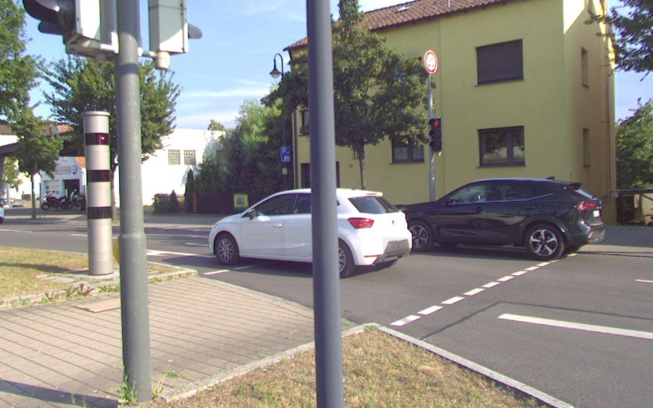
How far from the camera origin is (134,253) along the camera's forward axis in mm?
13035

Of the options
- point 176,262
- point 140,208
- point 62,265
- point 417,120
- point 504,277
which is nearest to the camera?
point 140,208

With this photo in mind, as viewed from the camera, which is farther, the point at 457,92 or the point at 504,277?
the point at 457,92

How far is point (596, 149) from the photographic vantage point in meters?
21.9

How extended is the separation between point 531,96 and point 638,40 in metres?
5.93

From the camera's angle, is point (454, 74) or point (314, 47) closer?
point (314, 47)

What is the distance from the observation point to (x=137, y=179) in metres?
3.45

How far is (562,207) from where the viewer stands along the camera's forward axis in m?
11.1

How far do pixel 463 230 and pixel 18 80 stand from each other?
10258 mm

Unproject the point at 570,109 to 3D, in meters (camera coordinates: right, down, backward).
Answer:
(7.67, -2.92, -18.44)

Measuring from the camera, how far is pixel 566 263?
11.0 m

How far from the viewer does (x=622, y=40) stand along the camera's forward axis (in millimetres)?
12560

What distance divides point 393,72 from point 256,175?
11.6 metres

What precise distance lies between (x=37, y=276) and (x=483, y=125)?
14.9 metres

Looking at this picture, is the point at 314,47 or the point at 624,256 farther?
the point at 624,256

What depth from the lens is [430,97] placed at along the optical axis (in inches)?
649

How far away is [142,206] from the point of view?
11.6 ft

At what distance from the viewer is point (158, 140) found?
86.9ft

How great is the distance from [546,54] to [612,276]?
10.8m

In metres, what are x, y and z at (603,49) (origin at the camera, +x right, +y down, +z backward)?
(11.05, -6.07, -23.44)

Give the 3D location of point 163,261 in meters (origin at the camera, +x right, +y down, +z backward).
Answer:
(-3.36, 1.15, -11.37)

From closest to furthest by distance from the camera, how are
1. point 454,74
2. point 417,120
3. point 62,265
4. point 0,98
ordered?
1. point 62,265
2. point 0,98
3. point 417,120
4. point 454,74

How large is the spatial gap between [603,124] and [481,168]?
22.9 ft
